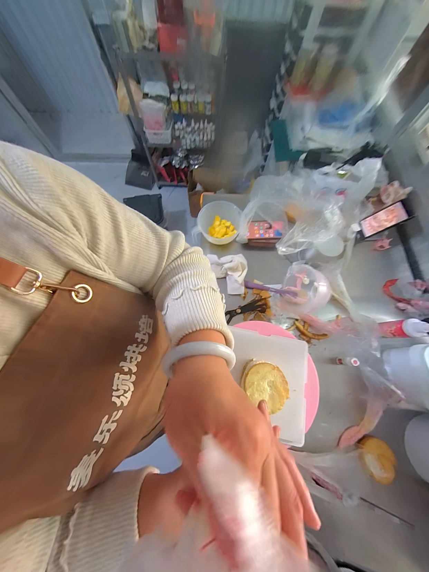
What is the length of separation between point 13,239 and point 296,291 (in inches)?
26.62

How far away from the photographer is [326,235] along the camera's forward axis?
0.578 metres

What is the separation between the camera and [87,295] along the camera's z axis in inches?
8.81

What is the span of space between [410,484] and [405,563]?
0.181 m

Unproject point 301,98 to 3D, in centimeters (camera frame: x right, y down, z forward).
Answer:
(50.8, -109.7, 113.3)

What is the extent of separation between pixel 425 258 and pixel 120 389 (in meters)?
1.015

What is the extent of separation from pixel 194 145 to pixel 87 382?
1.661 meters

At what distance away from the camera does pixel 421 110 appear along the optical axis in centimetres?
70.3

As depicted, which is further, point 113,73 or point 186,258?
point 113,73

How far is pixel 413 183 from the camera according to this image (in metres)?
0.738

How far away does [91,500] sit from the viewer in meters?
0.244

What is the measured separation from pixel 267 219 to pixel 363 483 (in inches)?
31.36

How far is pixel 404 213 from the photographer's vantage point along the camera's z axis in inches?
25.16

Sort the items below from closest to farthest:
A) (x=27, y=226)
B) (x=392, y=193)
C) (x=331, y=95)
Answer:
(x=27, y=226) → (x=392, y=193) → (x=331, y=95)

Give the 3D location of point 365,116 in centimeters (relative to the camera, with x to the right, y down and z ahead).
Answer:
(70.2, -78.5, 89.9)

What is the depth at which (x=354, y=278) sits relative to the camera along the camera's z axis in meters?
0.842

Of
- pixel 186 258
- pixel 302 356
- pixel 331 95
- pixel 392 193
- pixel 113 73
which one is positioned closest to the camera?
pixel 186 258

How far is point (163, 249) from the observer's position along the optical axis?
0.913ft

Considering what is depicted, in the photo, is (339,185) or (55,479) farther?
(339,185)

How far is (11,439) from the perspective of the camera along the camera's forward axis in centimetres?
16.5

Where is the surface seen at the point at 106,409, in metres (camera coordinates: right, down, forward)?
(-0.130, 0.148, 0.233)

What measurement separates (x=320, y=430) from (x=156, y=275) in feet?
2.069
